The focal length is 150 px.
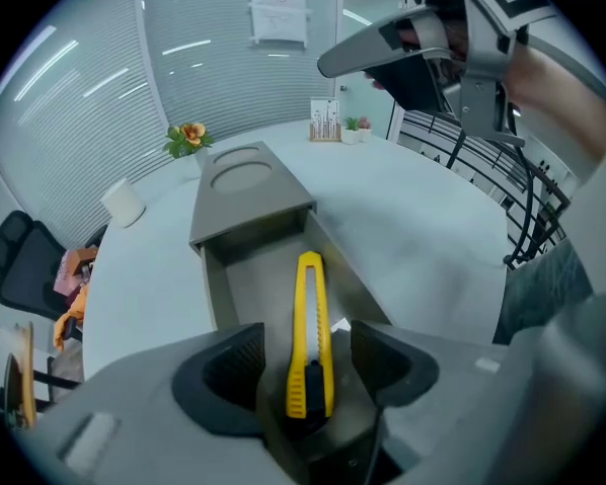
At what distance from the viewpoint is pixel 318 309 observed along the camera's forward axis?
0.382 ft

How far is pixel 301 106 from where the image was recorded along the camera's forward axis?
0.817 meters

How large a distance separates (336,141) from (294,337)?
543mm

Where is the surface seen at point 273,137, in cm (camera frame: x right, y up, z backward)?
(-11.4, 40.1, -51.5)

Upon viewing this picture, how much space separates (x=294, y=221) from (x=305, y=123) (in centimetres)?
77.4

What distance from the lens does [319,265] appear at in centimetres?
14.1

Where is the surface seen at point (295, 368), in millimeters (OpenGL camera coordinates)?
(-6, -92, -93)

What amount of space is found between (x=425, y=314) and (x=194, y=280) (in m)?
0.261

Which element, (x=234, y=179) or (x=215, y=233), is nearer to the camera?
(x=215, y=233)

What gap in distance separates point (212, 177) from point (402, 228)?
0.275 m

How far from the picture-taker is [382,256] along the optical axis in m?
0.169

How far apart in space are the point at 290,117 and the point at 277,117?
9.3 cm

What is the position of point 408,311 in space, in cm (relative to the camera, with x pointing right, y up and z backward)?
(10.6, -6.8, -12.6)

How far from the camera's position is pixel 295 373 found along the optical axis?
9.5cm

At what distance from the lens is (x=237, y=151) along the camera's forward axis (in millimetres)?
251

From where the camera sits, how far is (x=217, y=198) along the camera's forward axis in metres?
0.150

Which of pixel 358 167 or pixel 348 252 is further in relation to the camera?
pixel 358 167

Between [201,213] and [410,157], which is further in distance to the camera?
[410,157]

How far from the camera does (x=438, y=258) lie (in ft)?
0.526

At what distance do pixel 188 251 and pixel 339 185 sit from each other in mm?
269

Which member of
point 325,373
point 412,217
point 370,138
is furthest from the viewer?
point 370,138

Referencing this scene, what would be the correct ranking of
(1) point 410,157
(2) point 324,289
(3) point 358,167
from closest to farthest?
(2) point 324,289 → (3) point 358,167 → (1) point 410,157

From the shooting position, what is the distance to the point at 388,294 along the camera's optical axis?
0.458 ft
